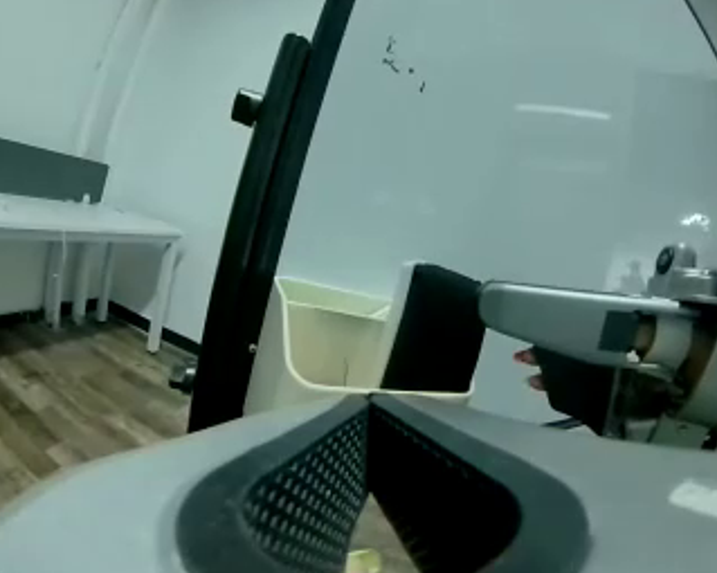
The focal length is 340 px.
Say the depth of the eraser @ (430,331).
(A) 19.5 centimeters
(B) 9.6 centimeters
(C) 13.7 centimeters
(A)

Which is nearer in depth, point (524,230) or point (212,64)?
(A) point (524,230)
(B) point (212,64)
(A)

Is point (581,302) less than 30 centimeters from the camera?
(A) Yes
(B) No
(A)

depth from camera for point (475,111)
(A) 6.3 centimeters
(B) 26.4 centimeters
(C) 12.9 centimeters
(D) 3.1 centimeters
(B)

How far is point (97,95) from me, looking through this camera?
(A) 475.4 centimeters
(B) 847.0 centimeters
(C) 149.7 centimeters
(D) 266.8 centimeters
(C)

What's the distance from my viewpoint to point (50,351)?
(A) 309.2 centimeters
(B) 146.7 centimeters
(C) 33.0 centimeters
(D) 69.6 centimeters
(B)

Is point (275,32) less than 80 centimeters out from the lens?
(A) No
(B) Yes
(A)

